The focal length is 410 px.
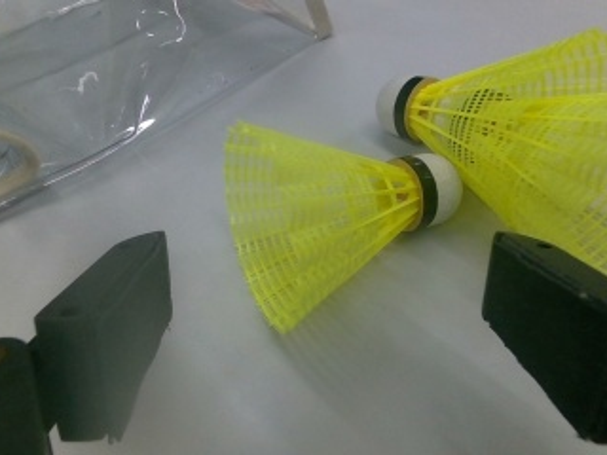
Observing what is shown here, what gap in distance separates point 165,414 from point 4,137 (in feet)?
0.431

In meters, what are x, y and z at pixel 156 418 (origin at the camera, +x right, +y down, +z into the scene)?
(-0.045, 0.058, 0.124)

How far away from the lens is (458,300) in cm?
13.7

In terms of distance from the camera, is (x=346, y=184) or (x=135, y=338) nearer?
(x=135, y=338)

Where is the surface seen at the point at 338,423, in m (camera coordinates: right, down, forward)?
(0.010, 0.056, 0.118)

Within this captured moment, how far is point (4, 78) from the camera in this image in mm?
262

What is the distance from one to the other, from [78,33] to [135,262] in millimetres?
285

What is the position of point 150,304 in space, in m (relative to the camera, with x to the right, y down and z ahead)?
(-0.032, 0.016, 0.085)

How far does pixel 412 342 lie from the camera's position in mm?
131

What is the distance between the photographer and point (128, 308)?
0.241 ft

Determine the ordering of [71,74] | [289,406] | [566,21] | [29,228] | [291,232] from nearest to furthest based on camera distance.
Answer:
[291,232] → [289,406] → [29,228] → [566,21] → [71,74]

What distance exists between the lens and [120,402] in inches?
2.73

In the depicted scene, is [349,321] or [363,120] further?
[363,120]

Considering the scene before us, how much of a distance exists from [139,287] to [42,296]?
0.342 feet

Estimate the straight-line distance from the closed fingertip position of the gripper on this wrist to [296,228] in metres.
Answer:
0.015

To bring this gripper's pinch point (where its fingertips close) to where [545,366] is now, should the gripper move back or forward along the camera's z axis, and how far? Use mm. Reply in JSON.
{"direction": "back", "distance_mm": 33}

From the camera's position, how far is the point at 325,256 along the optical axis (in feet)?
0.352

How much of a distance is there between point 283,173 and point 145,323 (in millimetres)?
49

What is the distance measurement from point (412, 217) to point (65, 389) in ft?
0.366

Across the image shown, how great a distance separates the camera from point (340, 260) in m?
0.114

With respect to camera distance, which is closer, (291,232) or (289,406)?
(291,232)

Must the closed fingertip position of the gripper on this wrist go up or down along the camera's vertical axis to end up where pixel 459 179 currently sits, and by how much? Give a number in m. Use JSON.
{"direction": "up", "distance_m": 0.023}

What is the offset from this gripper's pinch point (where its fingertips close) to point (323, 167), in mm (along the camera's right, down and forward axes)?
(0, -23, 2)

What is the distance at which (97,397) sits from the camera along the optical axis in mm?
64

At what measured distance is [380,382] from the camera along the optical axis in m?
0.124

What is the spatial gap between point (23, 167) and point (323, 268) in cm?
15.8

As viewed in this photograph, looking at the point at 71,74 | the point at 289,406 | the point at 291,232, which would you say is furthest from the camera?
the point at 71,74
